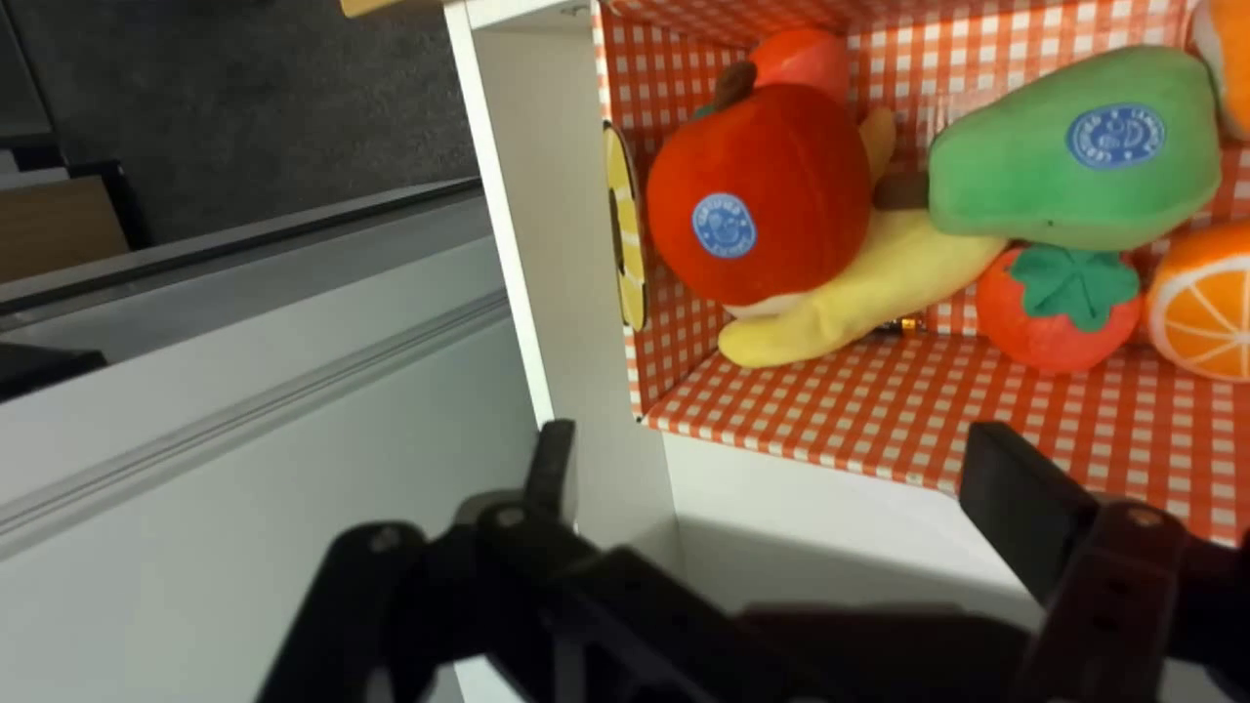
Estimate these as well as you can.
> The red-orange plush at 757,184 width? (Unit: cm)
about 7.6 cm
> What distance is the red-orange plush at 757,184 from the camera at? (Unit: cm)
about 22.4 cm
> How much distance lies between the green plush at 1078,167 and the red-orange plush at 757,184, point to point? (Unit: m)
about 0.094 m
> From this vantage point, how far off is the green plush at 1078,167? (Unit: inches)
about 8.4 in
